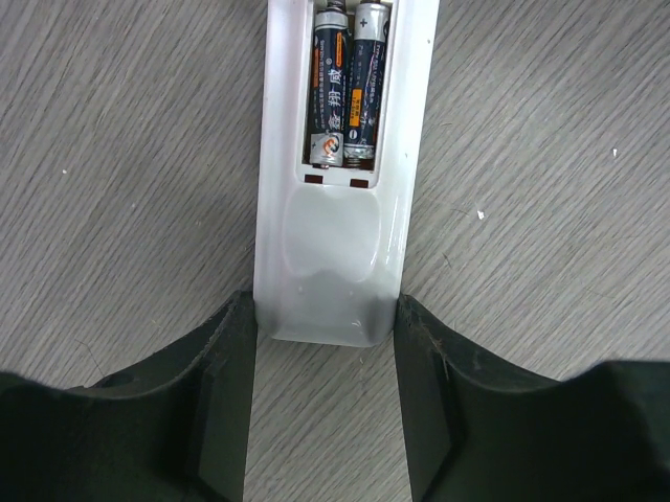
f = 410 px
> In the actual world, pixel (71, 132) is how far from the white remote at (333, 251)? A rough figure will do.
Around 4 in
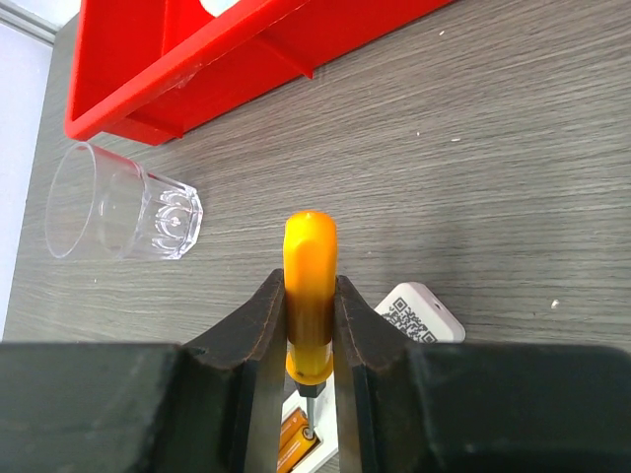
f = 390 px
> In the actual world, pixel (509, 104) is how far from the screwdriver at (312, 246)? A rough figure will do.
Around 5 in
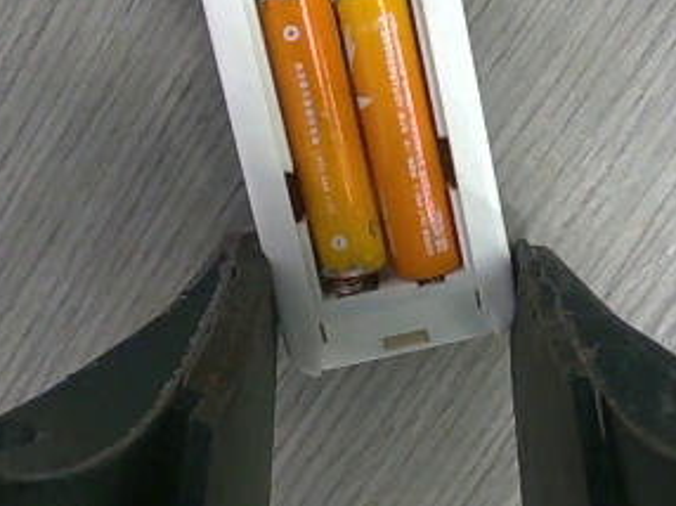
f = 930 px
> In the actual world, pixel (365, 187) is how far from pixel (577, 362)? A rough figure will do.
Around 2 in
